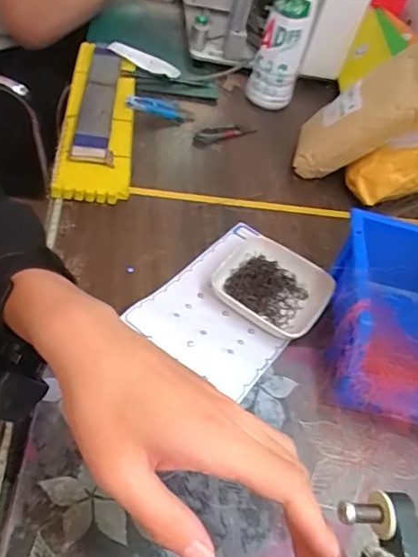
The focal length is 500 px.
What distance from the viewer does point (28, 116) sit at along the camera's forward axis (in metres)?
0.77

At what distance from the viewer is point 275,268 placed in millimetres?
509

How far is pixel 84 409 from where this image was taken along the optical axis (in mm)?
238

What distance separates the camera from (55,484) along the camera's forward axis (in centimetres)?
32.7

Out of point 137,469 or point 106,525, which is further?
point 106,525

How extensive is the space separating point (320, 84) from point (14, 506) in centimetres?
76.0

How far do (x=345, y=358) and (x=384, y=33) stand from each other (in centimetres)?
70.2

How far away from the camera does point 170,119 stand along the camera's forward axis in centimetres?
66.7

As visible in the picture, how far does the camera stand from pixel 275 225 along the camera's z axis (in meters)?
0.57

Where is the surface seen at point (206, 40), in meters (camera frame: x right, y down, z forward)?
(-0.005, -0.391, 0.819)

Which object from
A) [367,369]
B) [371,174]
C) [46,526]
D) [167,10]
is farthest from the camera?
[167,10]

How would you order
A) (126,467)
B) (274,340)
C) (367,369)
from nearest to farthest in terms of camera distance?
1. (126,467)
2. (367,369)
3. (274,340)

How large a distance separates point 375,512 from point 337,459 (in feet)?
0.55

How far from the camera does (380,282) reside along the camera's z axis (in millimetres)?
539

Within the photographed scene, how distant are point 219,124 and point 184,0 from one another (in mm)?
372

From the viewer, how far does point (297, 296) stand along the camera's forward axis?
0.49 metres

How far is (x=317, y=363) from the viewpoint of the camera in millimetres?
448

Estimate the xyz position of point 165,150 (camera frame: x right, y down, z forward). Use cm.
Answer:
(-5.5, -16.2, 63.1)

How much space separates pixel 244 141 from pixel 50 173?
0.884 feet

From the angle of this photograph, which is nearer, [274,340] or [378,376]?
[378,376]

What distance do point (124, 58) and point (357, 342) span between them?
1.770ft

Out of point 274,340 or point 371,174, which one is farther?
point 371,174

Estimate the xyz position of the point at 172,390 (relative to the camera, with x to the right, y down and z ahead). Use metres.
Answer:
(-0.018, 0.054, 0.243)
